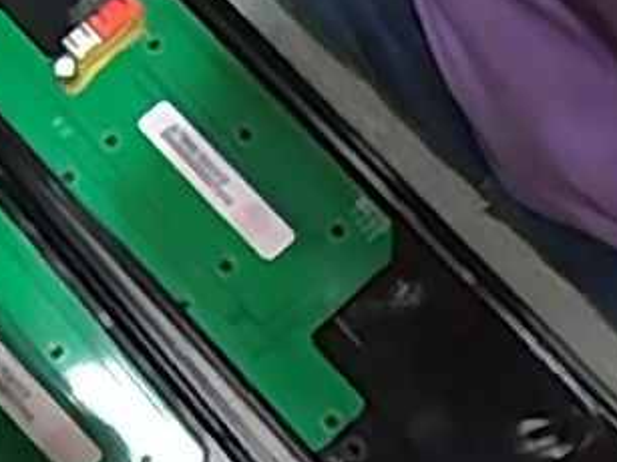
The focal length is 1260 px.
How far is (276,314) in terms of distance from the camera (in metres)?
0.308

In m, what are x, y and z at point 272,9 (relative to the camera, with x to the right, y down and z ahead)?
(-0.010, -0.061, 0.342)

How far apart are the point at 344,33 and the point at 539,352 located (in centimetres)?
24.8

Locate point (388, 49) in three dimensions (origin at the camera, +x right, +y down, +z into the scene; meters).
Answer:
(0.034, -0.077, 0.533)

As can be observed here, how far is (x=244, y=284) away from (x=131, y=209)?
0.111ft

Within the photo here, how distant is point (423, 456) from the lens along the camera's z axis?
0.311 meters

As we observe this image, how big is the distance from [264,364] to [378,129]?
0.241ft

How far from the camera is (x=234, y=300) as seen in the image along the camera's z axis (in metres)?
0.308

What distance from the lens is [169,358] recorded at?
1.029 ft

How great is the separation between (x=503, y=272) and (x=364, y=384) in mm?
47

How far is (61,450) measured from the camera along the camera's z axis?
0.984ft

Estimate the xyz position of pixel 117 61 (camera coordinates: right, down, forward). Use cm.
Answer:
(-4.9, -4.4, 32.0)

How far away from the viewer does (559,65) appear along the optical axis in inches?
17.36

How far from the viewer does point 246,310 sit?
30.8 cm

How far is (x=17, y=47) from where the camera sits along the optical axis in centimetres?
32.1

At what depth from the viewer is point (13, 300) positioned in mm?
306

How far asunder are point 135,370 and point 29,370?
0.085ft

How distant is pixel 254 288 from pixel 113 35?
0.074 metres
